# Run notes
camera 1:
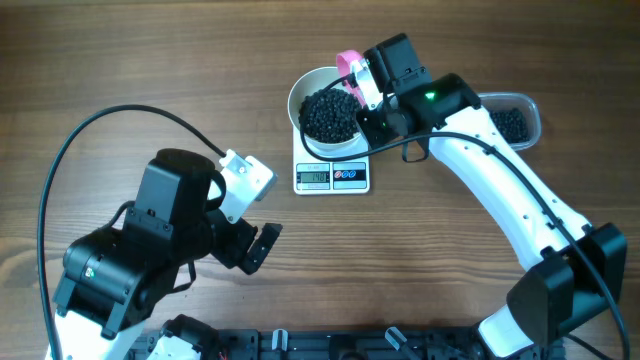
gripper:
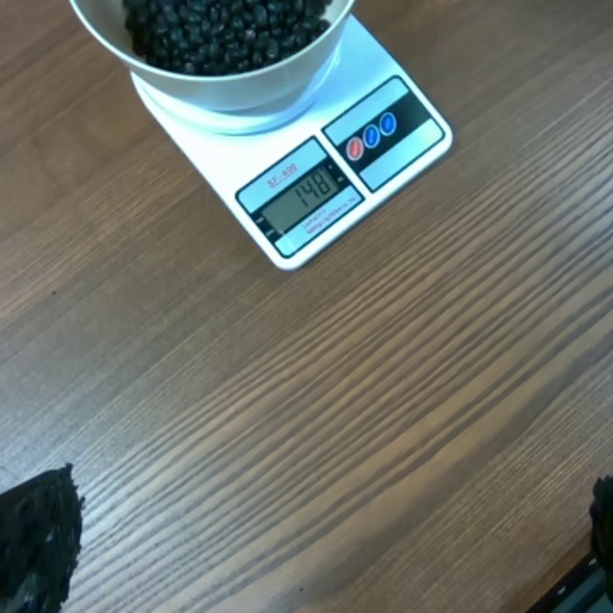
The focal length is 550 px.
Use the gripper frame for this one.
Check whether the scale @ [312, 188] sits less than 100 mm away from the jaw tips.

no

